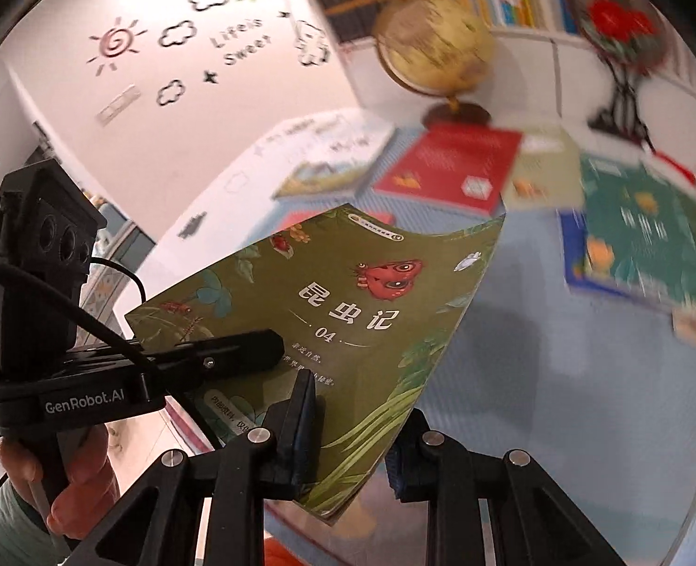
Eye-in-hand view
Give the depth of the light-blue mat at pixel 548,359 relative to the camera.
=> Roughly 18.6 centimetres.
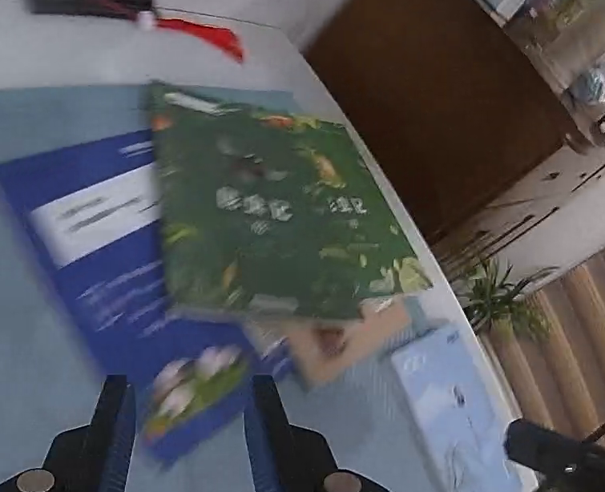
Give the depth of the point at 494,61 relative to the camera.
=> Roughly 55.6 centimetres.
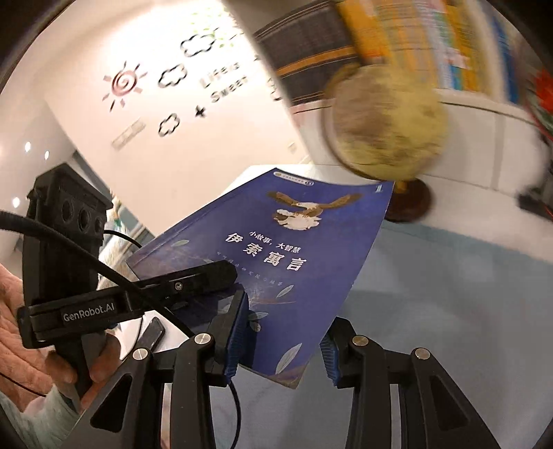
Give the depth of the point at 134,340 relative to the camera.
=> Roughly 44.8 centimetres.
